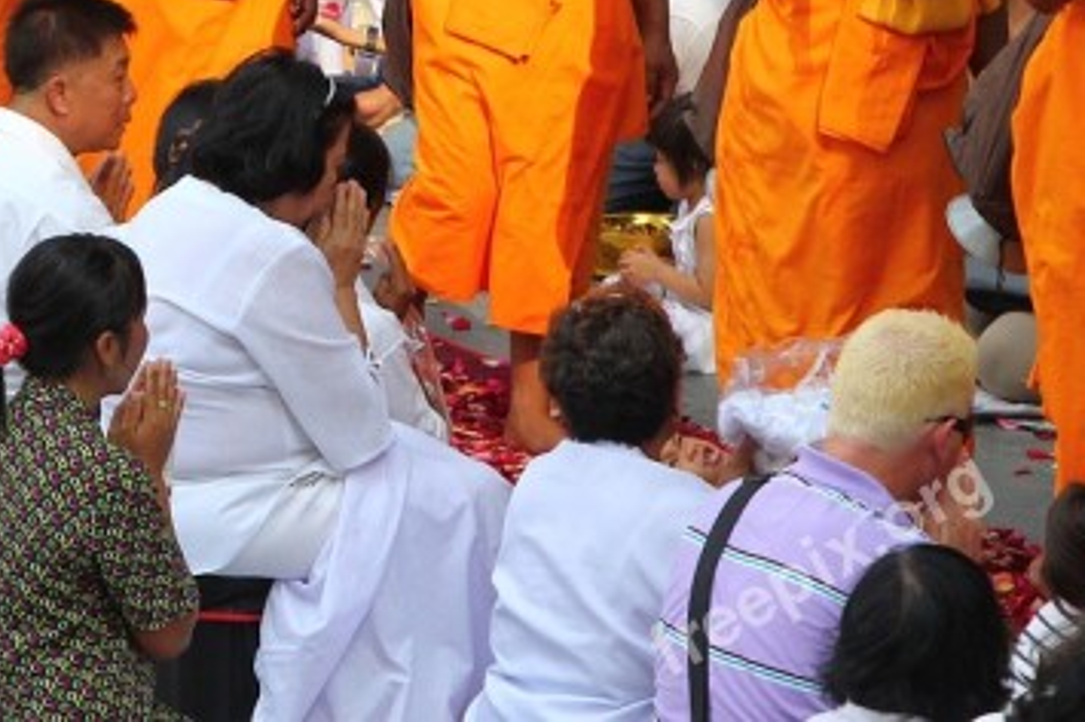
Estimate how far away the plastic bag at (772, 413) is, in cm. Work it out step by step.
Endpoints: (781, 345), (780, 466)
Actual size ≈ 20.1 cm
Size in the image = sqrt((781 - 780)^2 + (466 - 345)^2) = 121 px
Focal length ≈ 6070 px
Distance = focal length * actual size / size in the image = 6070 * 20.1 / 121 = 1008.3 cm
